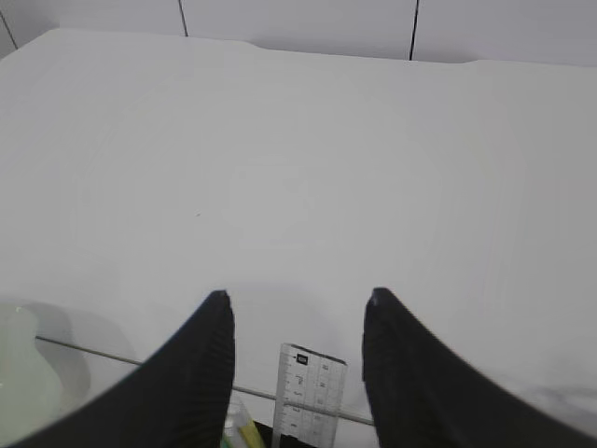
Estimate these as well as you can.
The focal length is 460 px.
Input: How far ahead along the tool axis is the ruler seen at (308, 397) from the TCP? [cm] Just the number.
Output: 6.0
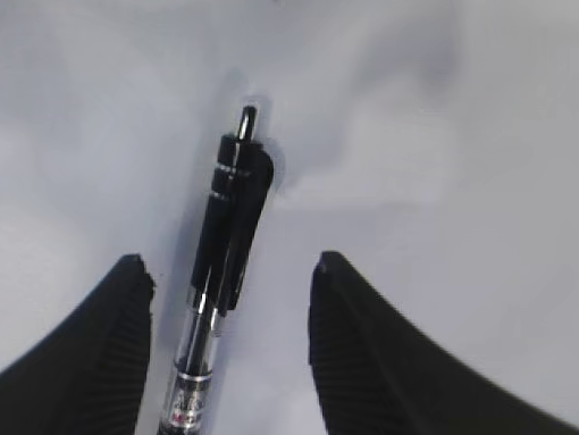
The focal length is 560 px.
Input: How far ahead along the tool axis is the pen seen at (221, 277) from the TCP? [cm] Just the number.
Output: 2.7
